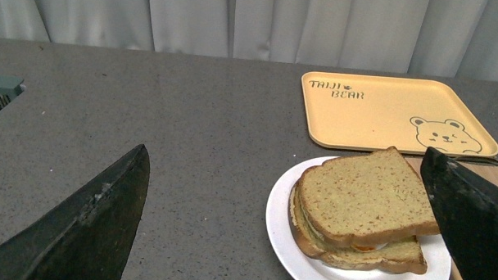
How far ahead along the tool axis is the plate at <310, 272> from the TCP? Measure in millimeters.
114

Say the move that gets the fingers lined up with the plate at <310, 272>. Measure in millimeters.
right: 48, down: 246

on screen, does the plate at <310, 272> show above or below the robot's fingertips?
below

